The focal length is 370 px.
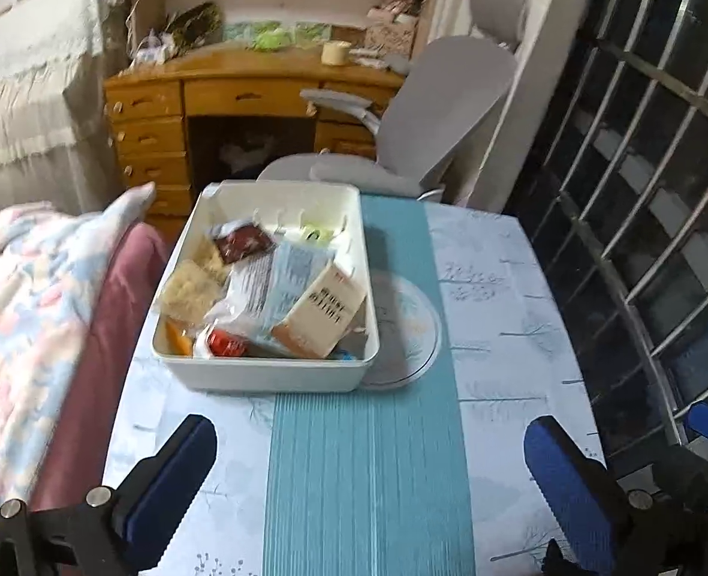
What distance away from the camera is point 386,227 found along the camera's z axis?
2.153ft

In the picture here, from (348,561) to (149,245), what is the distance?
76.1 cm

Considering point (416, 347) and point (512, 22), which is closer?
point (416, 347)

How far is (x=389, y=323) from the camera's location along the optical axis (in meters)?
0.516

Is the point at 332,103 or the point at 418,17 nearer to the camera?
the point at 332,103

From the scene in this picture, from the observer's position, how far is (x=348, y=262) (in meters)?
0.571

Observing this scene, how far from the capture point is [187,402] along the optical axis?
39.8 centimetres

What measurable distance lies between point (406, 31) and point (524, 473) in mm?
1560

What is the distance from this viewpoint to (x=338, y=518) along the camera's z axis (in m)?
0.336

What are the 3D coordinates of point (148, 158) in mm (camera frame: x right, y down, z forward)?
(-823, -530, 1253)

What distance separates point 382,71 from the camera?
1.170 m

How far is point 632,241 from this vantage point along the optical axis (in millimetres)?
544

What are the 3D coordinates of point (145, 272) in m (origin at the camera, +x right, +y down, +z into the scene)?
(-0.478, -0.042, 0.755)

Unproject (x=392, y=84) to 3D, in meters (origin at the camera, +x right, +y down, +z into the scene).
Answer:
(0.121, -0.677, 1.092)

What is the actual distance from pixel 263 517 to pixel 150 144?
1.384m

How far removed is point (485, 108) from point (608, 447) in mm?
713

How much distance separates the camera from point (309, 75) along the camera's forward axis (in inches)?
42.07

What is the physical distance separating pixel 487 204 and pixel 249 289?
67.6 cm

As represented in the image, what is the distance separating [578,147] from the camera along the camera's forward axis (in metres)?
0.703

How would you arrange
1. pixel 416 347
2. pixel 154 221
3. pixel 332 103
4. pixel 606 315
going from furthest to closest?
pixel 154 221
pixel 332 103
pixel 606 315
pixel 416 347

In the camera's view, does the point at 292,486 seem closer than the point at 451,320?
Yes

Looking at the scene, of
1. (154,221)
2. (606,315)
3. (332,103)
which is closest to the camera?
(606,315)

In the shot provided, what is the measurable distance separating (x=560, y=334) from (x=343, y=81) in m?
1.004
